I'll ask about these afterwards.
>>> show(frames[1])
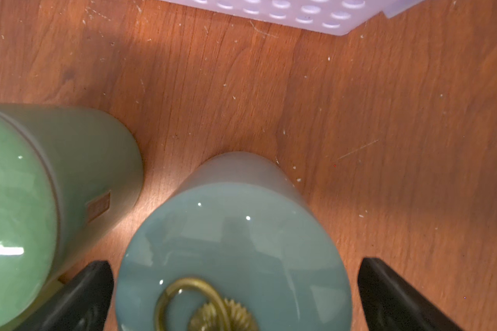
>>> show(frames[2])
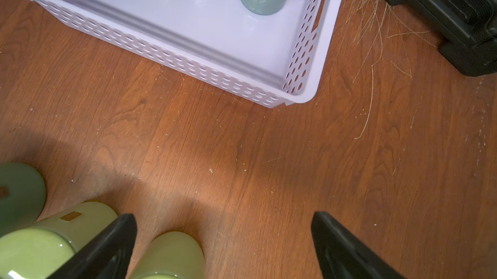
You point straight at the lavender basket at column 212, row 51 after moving 22 millimetres to the left and 51 millimetres up.
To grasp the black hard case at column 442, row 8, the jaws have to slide right.
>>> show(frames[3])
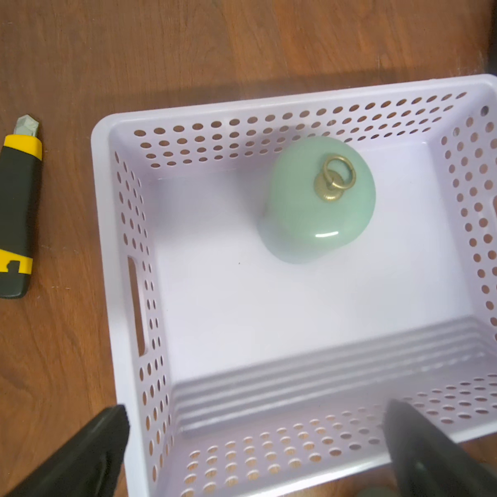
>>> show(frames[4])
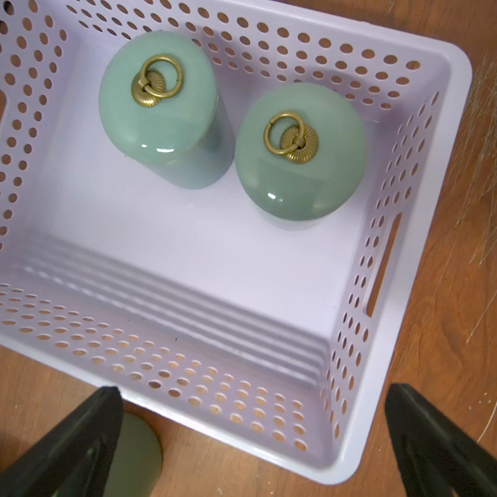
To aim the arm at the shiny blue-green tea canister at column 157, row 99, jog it 61 millimetres to the left and 86 millimetres up.
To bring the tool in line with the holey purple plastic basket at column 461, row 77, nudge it right.
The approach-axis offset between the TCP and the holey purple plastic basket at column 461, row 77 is 122 millimetres.
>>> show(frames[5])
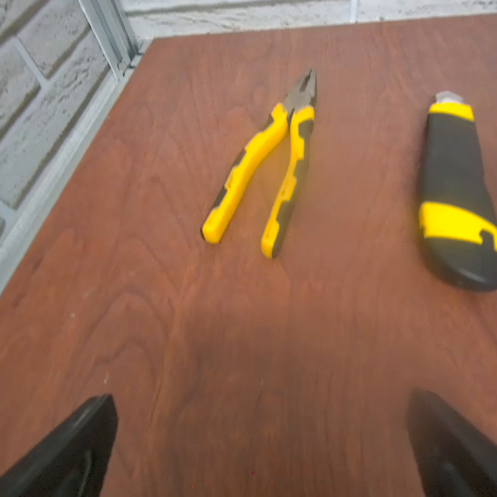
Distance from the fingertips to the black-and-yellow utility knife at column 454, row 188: 156 millimetres.
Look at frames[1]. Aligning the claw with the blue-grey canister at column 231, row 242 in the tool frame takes 3 millimetres to the left and 25 millimetres up.
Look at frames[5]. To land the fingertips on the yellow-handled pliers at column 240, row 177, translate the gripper 16 millimetres to the left, 16 millimetres up and 141 millimetres forward.
